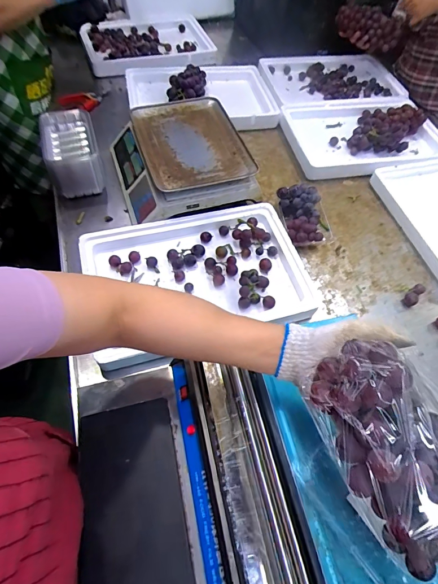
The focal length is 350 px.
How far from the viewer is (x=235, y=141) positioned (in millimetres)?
890

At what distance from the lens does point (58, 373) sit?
4.609 ft

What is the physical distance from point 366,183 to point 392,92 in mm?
506

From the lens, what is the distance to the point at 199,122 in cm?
92.4

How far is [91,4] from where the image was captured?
107.1 centimetres

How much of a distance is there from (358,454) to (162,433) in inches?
10.91

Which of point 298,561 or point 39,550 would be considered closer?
point 39,550

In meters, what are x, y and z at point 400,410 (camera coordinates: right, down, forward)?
(0.153, 0.100, 0.294)

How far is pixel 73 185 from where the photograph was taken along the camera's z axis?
861 mm

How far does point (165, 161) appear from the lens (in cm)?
83.8

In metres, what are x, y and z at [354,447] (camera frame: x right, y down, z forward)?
(0.121, 0.139, 0.312)

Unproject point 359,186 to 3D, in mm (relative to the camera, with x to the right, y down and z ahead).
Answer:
(402, -302, 994)

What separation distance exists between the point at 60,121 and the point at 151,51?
658mm

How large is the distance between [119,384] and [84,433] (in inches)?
3.44

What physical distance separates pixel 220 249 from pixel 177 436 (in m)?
0.42

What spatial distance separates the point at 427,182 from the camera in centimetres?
100.6

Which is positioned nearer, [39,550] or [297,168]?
[39,550]

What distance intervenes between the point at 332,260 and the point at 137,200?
0.49 meters

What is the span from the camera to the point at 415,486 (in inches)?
10.90

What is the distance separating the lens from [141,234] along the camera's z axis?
2.605 ft

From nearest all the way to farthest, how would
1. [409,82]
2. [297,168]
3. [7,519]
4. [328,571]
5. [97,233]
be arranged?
1. [7,519]
2. [328,571]
3. [97,233]
4. [297,168]
5. [409,82]

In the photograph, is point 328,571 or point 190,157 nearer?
point 328,571

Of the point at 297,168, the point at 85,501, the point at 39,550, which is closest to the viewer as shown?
the point at 39,550
